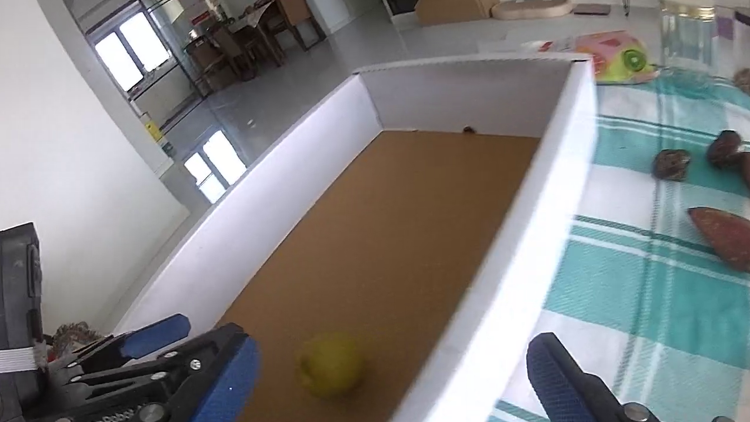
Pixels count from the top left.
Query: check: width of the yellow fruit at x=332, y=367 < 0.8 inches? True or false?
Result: False.
